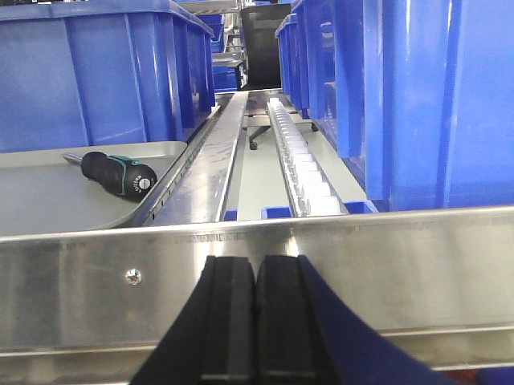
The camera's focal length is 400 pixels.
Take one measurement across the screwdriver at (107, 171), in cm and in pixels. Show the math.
Real size ≈ 2.6 cm
Endpoints: (102, 185), (114, 155)
Apparent size = √((114 - 102)² + (185 - 155)²) = 32 px
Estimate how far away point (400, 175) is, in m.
0.248
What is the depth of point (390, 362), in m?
0.065
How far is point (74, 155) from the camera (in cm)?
43.8
